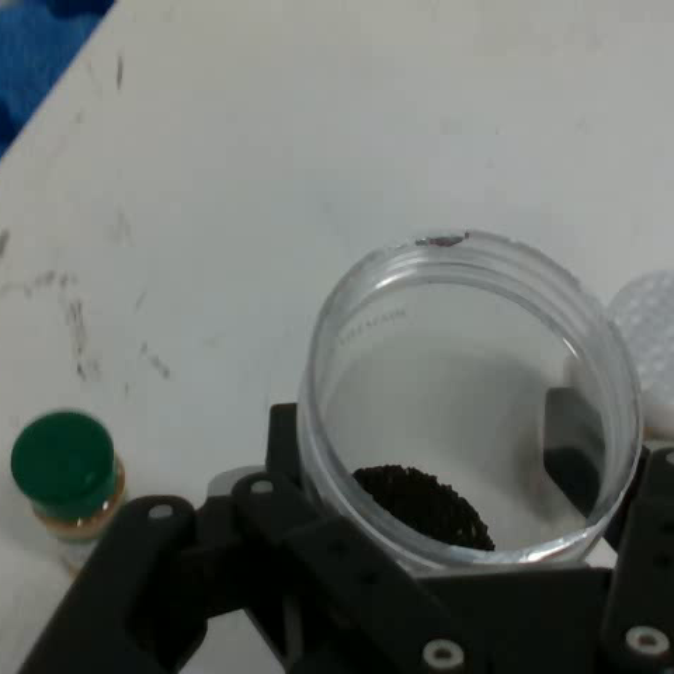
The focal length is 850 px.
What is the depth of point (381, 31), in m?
0.59
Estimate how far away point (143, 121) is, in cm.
53.5
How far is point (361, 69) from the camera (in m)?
0.57
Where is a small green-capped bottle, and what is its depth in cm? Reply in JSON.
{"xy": [63, 472], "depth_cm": 30.5}
